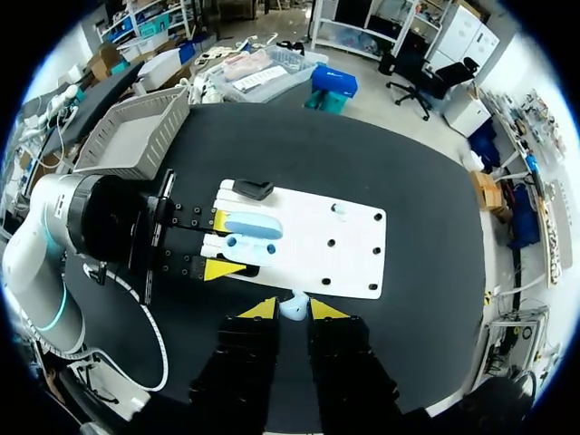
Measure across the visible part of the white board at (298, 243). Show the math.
Actual size ≈ 15.6 cm
Opposite edges: (291, 288), (306, 193)
Size in pixels = √((306 − 291)² + (288 − 193)²) = 96 px
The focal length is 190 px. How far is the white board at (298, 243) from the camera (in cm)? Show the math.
Depth = focal length × actual size ÷ size in pixels = 190 × 15.6 ÷ 96 = 30.9 cm
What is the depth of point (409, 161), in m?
0.377
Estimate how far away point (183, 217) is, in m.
0.155
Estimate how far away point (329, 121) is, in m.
0.387
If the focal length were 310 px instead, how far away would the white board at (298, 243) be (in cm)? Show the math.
Depth = focal length × actual size ÷ size in pixels = 310 × 15.6 ÷ 96 = 50.4 cm
